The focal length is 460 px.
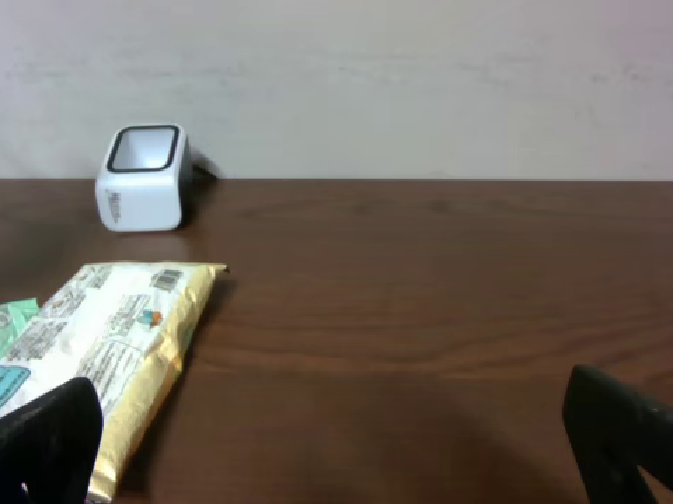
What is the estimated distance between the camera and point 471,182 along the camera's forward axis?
59.4 centimetres

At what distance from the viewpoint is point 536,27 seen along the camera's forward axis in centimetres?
49.6

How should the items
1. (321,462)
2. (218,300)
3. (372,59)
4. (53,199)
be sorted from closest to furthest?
(321,462) → (218,300) → (372,59) → (53,199)

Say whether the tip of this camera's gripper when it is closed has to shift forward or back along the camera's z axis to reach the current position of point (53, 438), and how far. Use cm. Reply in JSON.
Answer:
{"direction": "back", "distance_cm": 1.8}

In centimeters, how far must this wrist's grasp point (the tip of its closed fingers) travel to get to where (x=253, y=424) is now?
20.9

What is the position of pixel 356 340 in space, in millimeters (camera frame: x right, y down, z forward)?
(15, 68, 347)

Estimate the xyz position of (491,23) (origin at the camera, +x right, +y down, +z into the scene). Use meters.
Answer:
(0.168, -0.250, 0.496)

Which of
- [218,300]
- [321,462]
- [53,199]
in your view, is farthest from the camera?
[53,199]

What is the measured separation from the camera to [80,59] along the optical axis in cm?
53.5

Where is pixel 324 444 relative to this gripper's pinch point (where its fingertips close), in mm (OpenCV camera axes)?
(-4, 81, 177)

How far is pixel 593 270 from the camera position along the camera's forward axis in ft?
1.384

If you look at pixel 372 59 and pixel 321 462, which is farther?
pixel 372 59

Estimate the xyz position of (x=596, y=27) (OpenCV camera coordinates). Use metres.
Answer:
(0.281, -0.244, 0.495)

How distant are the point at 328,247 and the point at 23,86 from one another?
448 millimetres

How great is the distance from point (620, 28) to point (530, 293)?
0.327 metres

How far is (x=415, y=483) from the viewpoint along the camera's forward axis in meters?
0.250

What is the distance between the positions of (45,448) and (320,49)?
1.697 feet

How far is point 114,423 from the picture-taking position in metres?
0.245

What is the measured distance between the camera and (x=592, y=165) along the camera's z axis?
581 mm

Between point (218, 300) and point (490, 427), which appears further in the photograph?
point (218, 300)

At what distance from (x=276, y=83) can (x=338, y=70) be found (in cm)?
7.5

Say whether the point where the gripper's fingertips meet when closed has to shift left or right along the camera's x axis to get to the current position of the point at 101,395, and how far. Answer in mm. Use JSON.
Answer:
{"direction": "left", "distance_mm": 133}

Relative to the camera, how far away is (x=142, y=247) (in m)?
0.469

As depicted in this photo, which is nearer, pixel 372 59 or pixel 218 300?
pixel 218 300

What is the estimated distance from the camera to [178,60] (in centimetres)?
53.1

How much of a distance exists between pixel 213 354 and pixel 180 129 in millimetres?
303

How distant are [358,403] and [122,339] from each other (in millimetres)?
160
